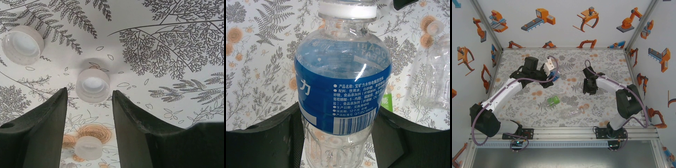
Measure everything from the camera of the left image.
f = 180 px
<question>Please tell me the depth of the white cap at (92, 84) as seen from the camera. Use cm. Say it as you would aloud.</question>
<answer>Seventeen centimetres.</answer>
